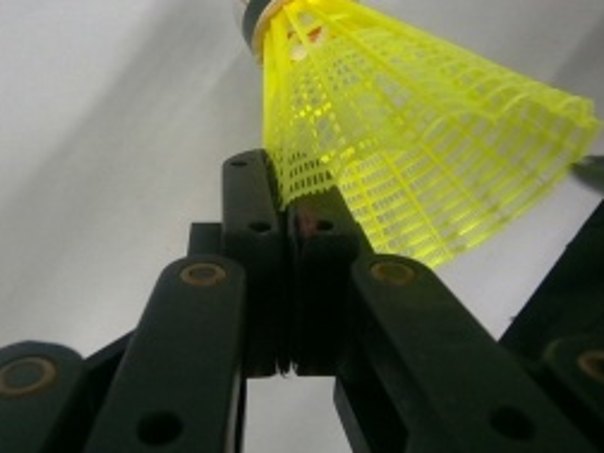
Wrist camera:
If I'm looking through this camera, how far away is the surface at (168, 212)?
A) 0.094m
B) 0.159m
B
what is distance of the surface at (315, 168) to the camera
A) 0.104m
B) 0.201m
A
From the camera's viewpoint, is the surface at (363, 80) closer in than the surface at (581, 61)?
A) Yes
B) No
A
